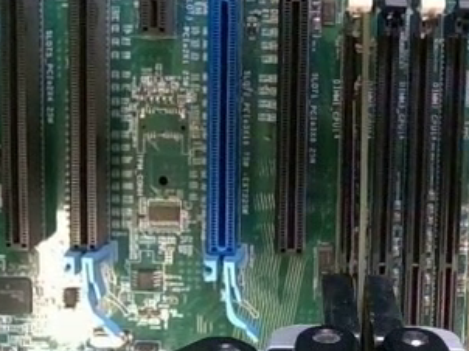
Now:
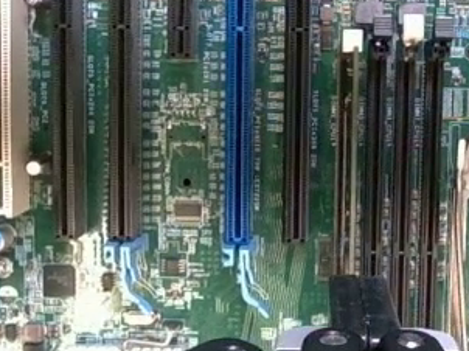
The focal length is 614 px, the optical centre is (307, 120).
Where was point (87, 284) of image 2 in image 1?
[46, 300]
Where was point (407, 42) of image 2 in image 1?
[424, 15]
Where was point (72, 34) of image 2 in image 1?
[24, 5]
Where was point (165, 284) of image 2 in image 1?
[137, 301]
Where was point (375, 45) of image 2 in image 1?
[386, 19]
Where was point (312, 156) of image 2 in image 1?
[311, 150]
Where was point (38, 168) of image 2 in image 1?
out of view
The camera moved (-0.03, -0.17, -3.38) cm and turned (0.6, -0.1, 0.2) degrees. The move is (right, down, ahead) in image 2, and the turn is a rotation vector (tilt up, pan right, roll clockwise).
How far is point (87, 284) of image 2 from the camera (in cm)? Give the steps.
Match in image 1: (46, 300)
Lens distortion: small
With the camera's turn undone = (46, 300) rotated by (-0.6, 0.1, -0.2) degrees = (47, 308)
Shift in x = 47 - 87 = -40 px
Pixels from centre = 47 - 307 = -260 px
Depth = (focal length * move right - pixels from centre * move ahead) / shift = (614 * (-0.03) - (-260) * (-3.38)) / (-40) = (-18.42 - 878.8) / (-40) = -897.22 / (-40) = 22.4 cm
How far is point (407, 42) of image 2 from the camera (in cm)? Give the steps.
Match in image 1: (424, 15)
Lens distortion: small
With the camera's turn undone = (424, 15) rotated by (-0.6, 0.1, -0.2) degrees = (425, 21)
Shift in y = 21 - 42 = -21 px
Pixels from centre = 21 - 120 = -99 px
Depth = (focal length * move down - pixels from centre * move ahead) / shift = (614 * (-0.17) - (-99) * (-3.38)) / (-21) = (-104.38 - 334.62) / (-21) = -439 / (-21) = 20.9 cm
